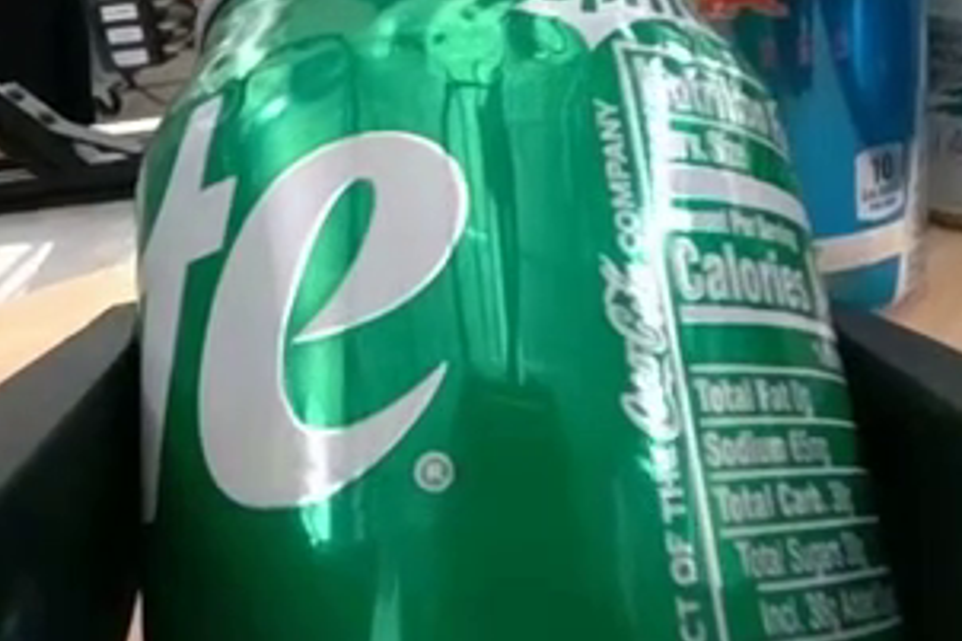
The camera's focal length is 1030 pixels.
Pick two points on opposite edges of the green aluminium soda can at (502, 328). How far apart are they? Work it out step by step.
Real size ≈ 5.7 cm
Edges: (144, 334), (829, 324)
Size in the image = sqrt((829 - 144)^2 + (334 - 324)^2) = 685 px
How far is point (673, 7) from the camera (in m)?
0.095
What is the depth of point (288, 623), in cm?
6.9
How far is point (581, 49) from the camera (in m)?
0.084
